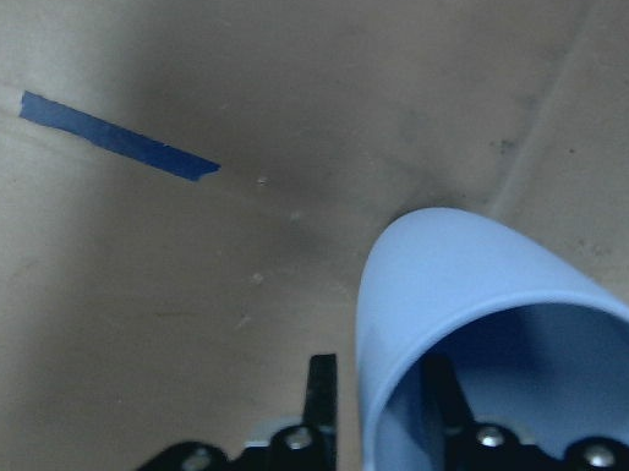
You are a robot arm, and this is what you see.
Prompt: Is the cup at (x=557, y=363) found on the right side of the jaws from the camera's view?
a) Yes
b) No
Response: a

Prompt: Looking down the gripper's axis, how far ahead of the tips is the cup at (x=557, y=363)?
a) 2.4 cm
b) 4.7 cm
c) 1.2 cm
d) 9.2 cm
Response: a

